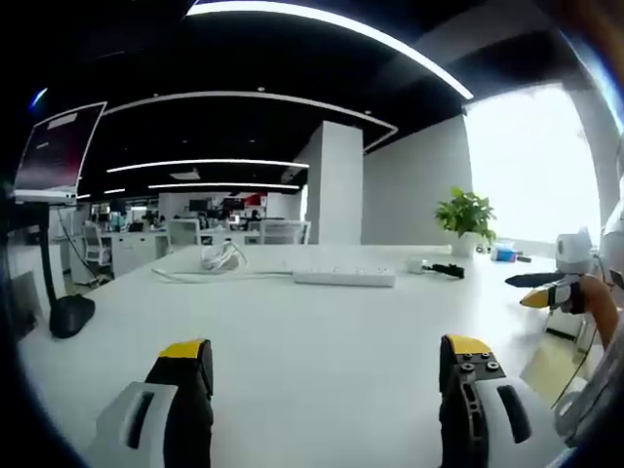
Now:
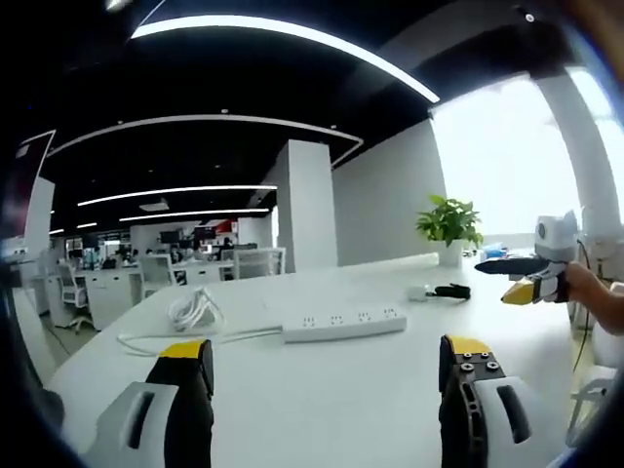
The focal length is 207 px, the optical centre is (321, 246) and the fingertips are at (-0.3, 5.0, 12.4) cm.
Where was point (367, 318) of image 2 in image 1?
[362, 272]
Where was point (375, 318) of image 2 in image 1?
[370, 273]
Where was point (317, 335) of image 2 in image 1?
[320, 279]
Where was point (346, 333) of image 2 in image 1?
[345, 281]
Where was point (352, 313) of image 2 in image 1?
[351, 266]
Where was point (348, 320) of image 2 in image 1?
[347, 271]
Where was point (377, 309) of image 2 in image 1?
[373, 267]
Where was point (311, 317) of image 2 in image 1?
[318, 265]
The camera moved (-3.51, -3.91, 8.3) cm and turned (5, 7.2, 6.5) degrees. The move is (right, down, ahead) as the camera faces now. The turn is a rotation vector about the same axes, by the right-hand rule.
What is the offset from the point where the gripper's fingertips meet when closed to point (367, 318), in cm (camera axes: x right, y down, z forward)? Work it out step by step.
Same point in image 1: (362, 272)
Lens distortion: too large to triangulate
Depth ≈ 31.3 cm
Right of the camera ≈ 7.3 cm
Down from the camera ≈ 11.6 cm
Offset = (right, down, depth) − fingertips = (7.3, 11.6, 31.3) − (-0.3, 5.0, 12.4) = (7.6, 6.6, 18.9) cm
Between the fingers? no
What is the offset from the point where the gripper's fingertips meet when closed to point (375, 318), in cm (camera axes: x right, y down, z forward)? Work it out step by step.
Same point in image 1: (370, 273)
Lens distortion: too large to triangulate
Depth ≈ 30.9 cm
Right of the camera ≈ 8.7 cm
Down from the camera ≈ 11.6 cm
Offset = (right, down, depth) − fingertips = (8.7, 11.6, 30.9) − (-0.3, 5.0, 12.4) = (9.0, 6.6, 18.5) cm
Between the fingers? no
